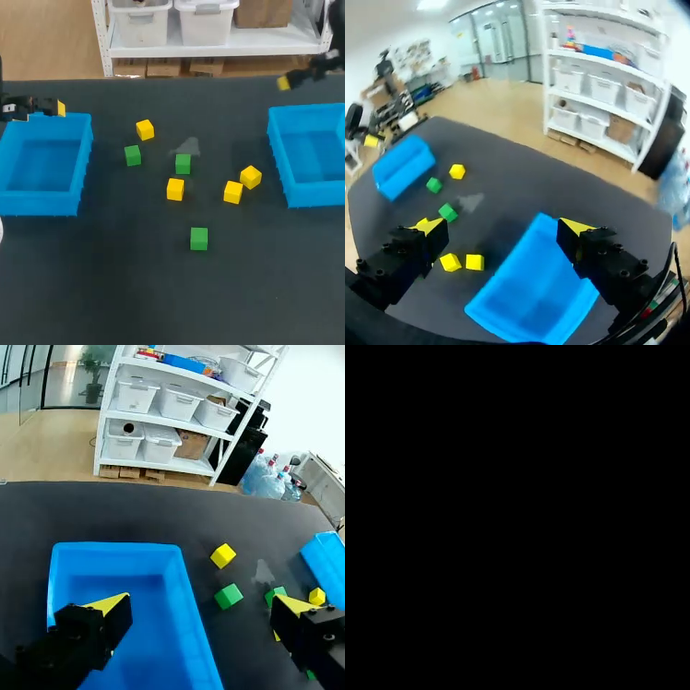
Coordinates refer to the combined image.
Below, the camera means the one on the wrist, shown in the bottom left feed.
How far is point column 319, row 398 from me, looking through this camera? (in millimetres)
1724 mm
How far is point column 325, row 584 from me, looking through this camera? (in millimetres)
363 mm
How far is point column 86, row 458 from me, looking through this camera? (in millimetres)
1637 mm
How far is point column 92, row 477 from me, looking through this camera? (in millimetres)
1500 mm
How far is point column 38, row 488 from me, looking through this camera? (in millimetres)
342 mm
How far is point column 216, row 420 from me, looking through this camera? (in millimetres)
1383 mm
